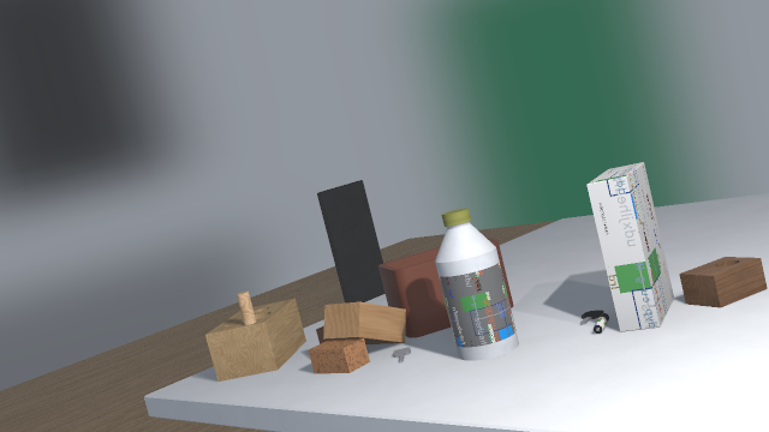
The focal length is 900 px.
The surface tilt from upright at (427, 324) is 0°.
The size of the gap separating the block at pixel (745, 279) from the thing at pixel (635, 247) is 0.016 meters.
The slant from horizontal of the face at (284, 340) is 90°.
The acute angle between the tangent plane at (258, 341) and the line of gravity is 0°.
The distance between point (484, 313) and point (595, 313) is 0.146 meters.
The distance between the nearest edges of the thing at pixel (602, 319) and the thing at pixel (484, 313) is 0.082 meters.
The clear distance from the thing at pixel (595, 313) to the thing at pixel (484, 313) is 0.071 meters.
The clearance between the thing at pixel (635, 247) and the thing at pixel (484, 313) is 0.110 meters.
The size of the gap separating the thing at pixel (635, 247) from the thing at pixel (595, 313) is 0.034 meters.
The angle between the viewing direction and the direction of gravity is 85°.
